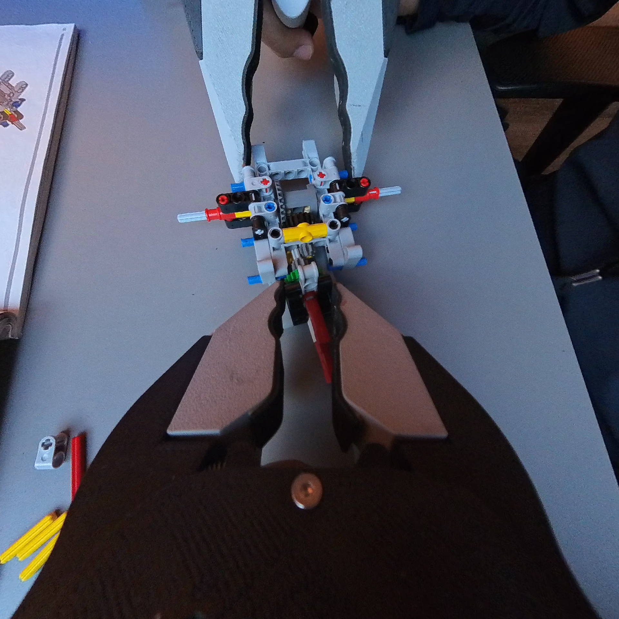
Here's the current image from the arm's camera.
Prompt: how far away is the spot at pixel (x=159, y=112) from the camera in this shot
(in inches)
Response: It's roughly 7.9 in from the lens.

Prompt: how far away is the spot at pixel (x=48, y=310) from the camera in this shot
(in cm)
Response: 15.2 cm.

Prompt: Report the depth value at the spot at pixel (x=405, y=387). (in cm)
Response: Looks like 7.5 cm.

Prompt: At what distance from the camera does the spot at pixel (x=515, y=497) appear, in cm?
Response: Around 5.2 cm.

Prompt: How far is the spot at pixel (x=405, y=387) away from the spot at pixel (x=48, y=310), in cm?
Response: Close to 19.8 cm.

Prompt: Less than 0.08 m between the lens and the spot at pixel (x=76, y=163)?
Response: nope

